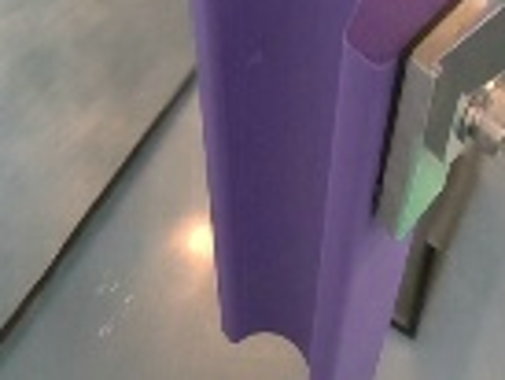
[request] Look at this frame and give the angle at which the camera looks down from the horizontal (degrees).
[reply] 50
